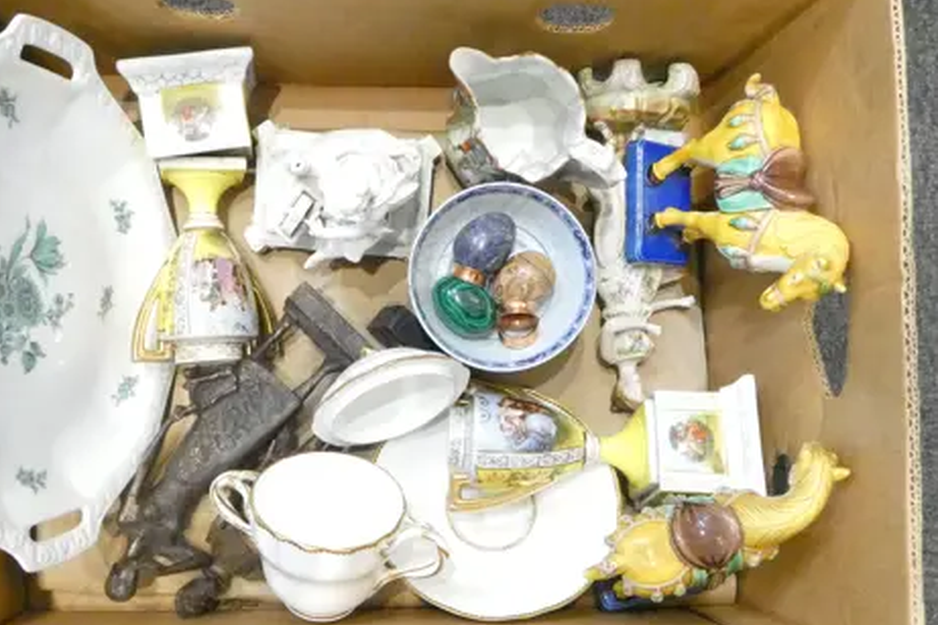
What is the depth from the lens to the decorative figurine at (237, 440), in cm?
64.3
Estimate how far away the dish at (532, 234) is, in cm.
67.0
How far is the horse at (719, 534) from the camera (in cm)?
62.0
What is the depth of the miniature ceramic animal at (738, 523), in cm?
62.0
